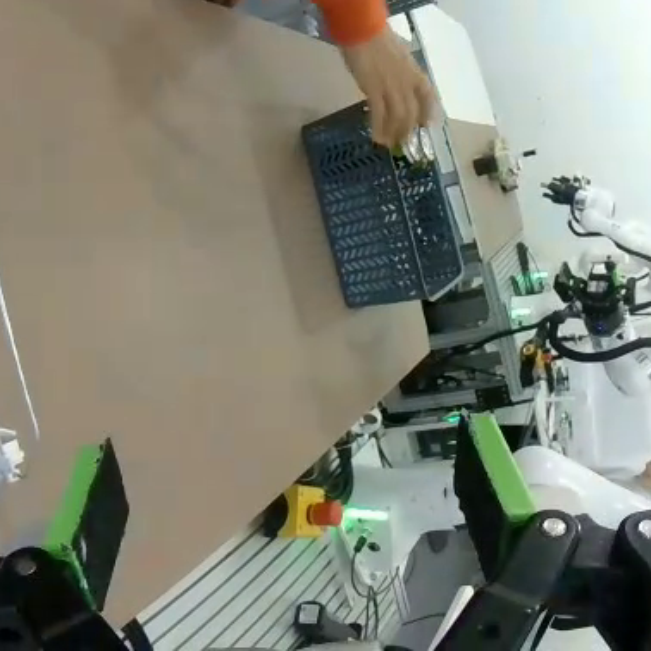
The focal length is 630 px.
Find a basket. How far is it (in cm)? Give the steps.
Pixel: (386, 204)
Endpoints: (357, 104), (410, 300)
Apparent size = sqrt((410 - 357)^2 + (300 - 104)^2) = 203 px
Actual size ≈ 27.4 cm
Distance = focal length * actual size / apparent size = 630 * 27.4 / 203 = 85.0 cm
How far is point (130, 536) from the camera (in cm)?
47.8
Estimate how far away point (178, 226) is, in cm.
62.2
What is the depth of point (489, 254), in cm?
241.5
